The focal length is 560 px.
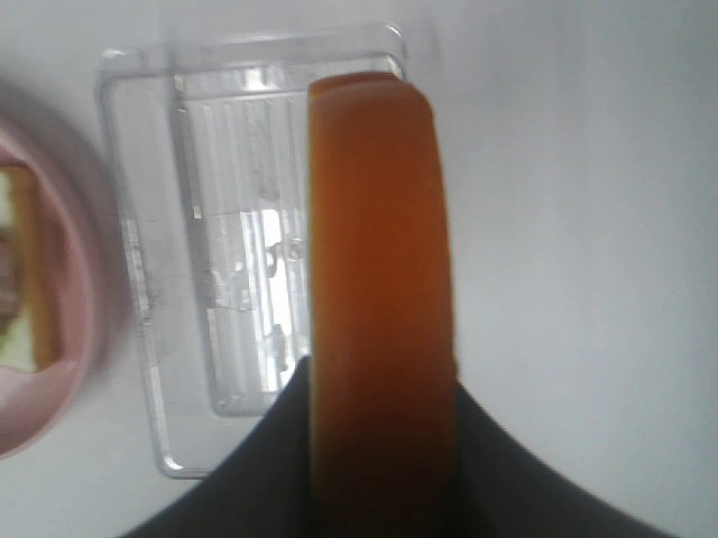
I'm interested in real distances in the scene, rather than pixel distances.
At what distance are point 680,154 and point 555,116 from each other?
0.198 feet

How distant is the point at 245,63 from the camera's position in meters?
0.27

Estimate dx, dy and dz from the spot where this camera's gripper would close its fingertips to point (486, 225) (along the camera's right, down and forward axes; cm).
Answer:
(6.3, -4.3, 16.0)

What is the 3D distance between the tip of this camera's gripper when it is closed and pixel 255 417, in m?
0.21

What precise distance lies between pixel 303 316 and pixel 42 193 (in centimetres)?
14.6

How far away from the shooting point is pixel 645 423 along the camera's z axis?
0.29 meters

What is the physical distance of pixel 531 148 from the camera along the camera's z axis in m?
0.27

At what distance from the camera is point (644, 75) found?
0.26 m

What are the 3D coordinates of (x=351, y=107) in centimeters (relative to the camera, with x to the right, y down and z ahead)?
(-0.1, -2.1, 8.2)

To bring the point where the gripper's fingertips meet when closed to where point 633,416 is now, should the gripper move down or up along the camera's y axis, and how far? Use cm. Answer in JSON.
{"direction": "down", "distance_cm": 5.4}

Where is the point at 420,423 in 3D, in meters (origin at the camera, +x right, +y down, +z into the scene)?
(0.008, 0.023, 0.074)

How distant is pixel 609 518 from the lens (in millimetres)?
64

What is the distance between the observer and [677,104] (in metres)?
0.26

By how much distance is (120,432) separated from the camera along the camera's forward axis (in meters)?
0.32

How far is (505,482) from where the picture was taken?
0.236 feet

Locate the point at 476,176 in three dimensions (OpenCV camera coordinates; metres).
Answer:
(0.058, -0.036, 0.277)

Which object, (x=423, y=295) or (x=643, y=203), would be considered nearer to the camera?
(x=423, y=295)

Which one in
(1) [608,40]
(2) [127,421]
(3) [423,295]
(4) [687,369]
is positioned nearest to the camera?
(3) [423,295]

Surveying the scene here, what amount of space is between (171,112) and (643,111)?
0.23 m

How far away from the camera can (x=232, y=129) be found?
0.28 m

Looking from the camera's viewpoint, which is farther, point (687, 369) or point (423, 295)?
point (687, 369)

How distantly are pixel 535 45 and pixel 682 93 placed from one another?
2.79 inches

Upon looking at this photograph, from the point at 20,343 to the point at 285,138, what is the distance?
0.567 feet

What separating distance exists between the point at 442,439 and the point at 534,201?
0.22 m

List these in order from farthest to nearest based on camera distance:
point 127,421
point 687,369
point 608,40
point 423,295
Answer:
1. point 127,421
2. point 687,369
3. point 608,40
4. point 423,295

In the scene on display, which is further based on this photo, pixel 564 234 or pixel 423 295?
pixel 564 234

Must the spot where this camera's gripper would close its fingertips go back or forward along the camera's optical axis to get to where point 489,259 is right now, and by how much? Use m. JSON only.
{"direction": "forward", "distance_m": 0.162}
